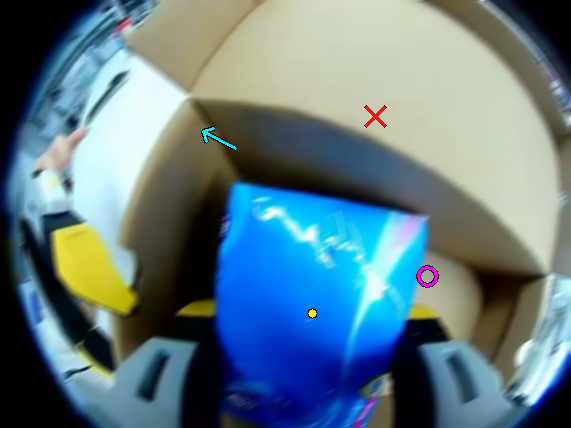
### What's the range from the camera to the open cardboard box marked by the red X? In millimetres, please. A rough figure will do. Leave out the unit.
48

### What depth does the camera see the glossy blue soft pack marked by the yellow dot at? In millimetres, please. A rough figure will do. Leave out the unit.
66

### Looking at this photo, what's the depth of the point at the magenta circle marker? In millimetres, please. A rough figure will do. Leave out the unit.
128

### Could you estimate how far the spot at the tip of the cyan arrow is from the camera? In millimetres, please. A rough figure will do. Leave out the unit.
66

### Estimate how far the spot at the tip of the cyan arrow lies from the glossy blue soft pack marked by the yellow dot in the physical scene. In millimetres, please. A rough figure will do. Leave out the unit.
87

